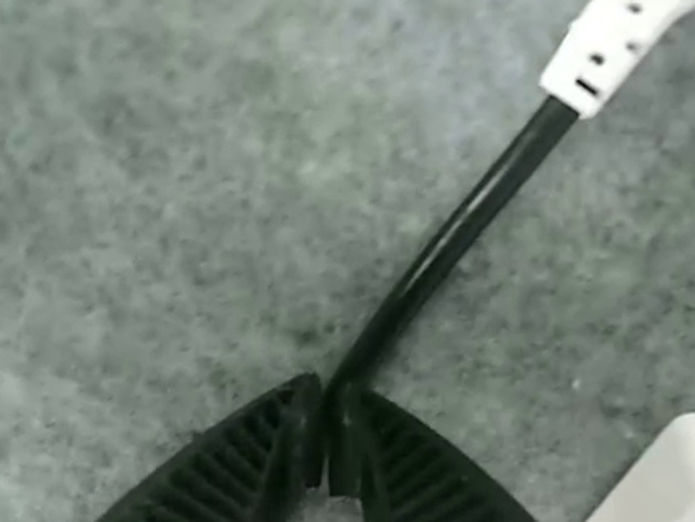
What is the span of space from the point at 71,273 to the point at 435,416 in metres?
0.060

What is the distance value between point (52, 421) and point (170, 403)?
2.0cm

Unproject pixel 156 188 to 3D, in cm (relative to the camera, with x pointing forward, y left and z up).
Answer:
(10.8, 2.8, 1.1)

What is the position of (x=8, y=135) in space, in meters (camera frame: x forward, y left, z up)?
(0.108, 0.049, 0.018)

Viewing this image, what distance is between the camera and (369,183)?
0.342ft

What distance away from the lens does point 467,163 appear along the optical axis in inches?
4.02

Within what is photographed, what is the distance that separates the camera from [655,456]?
10.6cm

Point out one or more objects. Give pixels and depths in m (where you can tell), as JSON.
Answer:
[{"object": "black cord", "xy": [463, 230]}, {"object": "grey counter", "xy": [95, 142], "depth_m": 0.107}]

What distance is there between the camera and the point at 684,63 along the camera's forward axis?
96 mm

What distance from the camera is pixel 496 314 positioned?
4.24 inches

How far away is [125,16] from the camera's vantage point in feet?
0.334

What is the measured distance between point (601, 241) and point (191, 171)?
60mm

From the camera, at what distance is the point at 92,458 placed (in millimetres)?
121

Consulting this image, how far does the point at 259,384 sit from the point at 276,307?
13 millimetres

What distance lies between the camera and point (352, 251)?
0.352 feet
